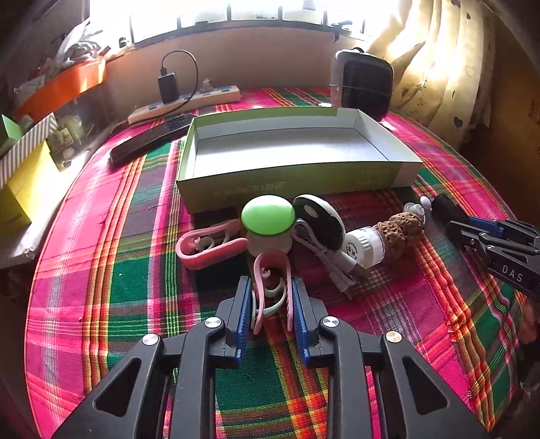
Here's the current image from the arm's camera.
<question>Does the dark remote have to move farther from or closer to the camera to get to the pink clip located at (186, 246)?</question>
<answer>closer</answer>
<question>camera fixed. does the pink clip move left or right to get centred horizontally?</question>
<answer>right</answer>
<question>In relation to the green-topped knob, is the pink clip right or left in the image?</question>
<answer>left</answer>
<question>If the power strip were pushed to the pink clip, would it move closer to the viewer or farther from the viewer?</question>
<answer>closer</answer>
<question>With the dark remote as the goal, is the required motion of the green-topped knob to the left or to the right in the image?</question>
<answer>left</answer>
